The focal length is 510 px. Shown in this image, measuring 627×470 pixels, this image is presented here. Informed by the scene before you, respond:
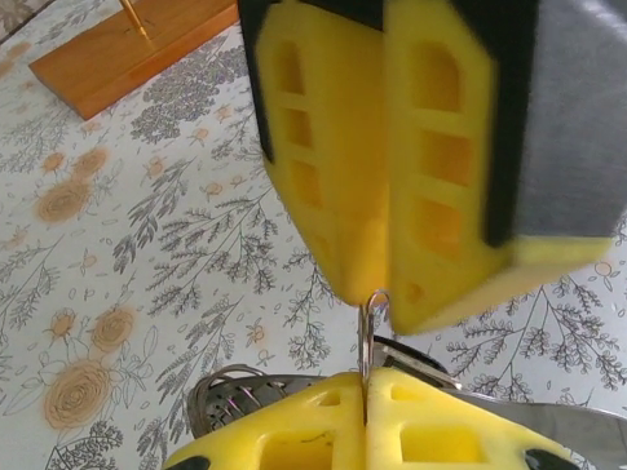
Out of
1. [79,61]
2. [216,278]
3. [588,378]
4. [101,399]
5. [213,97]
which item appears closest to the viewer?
[588,378]

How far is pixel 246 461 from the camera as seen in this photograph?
67mm

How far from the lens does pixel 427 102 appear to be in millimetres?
74

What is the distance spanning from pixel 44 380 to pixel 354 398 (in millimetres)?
301

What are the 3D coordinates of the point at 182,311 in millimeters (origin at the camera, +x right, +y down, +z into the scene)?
(-81, 48, 326)

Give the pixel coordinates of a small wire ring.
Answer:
(375, 313)

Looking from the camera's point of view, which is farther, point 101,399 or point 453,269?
point 101,399

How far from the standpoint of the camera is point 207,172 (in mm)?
398

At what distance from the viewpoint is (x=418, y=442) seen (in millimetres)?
72

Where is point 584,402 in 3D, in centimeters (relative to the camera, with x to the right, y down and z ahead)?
(13.2, 8.1, 23.6)

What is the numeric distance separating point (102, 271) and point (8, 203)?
136mm

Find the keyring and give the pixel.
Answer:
(367, 341)

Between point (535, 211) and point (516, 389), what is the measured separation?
213mm

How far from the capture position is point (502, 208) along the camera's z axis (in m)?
0.07

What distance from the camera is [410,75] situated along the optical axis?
7.2cm

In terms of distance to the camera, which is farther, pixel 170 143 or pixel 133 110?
pixel 133 110

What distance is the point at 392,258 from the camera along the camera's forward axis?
89 mm

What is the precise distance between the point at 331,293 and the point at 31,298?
0.696 feet

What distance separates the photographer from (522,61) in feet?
0.18
